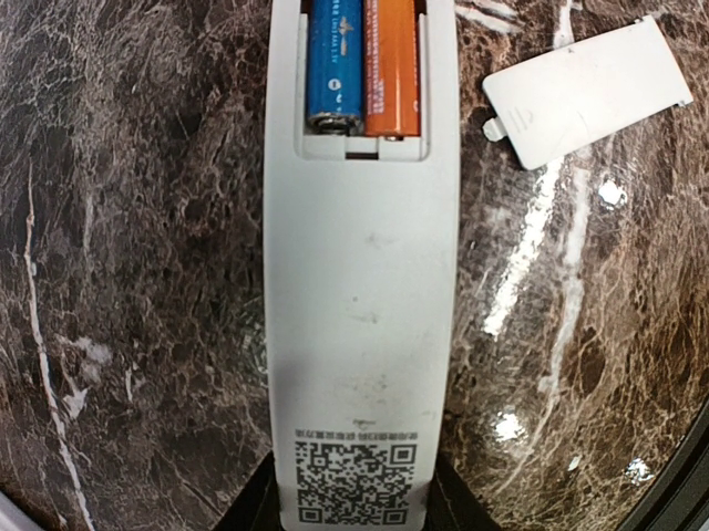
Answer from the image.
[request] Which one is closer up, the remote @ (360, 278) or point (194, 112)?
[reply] the remote @ (360, 278)
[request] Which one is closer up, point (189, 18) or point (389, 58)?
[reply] point (389, 58)
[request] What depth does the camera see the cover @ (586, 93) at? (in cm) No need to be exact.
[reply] 7 centimetres
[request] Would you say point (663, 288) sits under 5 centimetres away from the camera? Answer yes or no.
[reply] no
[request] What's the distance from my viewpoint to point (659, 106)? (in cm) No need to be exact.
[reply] 7 centimetres
